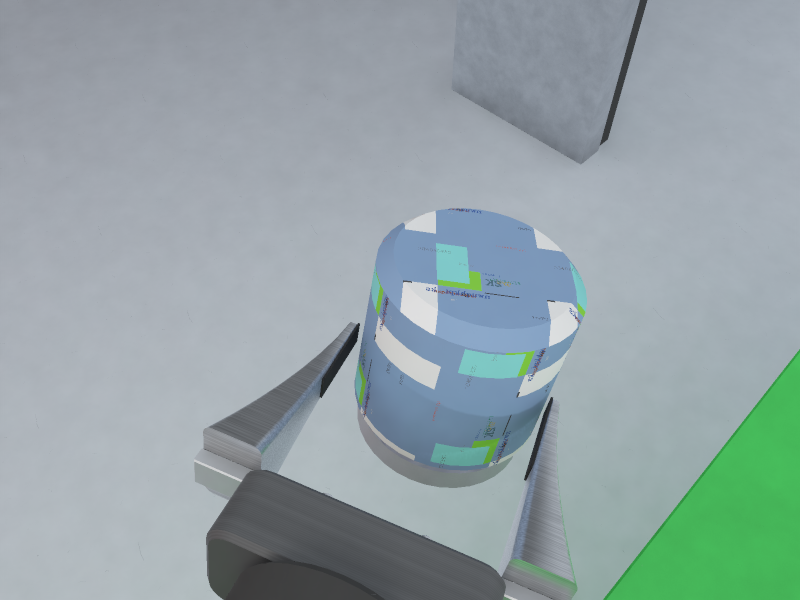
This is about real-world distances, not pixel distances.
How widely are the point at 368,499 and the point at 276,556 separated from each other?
45.82 inches

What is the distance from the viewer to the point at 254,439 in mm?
246

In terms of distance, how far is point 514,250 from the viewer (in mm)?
296

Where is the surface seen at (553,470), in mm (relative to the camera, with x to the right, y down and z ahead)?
(56, 62, 269)

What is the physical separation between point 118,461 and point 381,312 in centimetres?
125.9

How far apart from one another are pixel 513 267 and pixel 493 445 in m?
0.073

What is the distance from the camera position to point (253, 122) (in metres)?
1.996

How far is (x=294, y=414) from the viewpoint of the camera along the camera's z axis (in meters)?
0.267

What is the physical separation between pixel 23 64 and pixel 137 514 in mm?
1494

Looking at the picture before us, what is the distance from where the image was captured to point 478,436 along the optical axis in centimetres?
29.2

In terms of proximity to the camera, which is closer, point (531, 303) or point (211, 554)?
point (211, 554)

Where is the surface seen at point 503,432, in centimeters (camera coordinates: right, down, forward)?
(4.1, 5.3, 29.6)

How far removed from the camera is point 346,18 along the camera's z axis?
2308 mm

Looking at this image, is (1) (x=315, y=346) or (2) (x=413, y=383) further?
(1) (x=315, y=346)

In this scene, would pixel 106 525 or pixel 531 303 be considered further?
pixel 106 525

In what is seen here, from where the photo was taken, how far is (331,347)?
299 mm

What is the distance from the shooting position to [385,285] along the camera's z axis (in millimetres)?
276
